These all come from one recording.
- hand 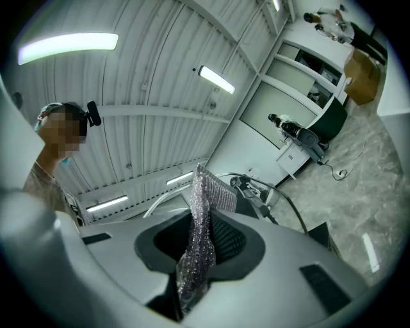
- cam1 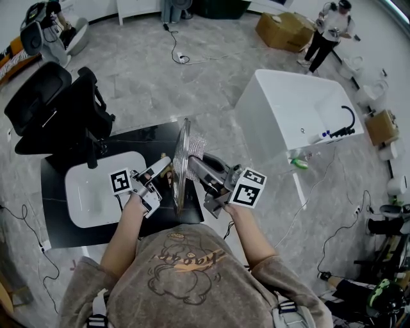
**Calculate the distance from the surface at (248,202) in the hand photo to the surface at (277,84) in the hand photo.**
3.57 m.

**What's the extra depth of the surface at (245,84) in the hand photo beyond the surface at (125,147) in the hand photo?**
0.86 m.

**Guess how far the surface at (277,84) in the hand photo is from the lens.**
2.03 m.

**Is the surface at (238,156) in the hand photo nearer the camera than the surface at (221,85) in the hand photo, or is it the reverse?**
The surface at (221,85) in the hand photo.

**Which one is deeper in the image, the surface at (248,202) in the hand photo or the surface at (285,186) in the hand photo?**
The surface at (285,186) in the hand photo.

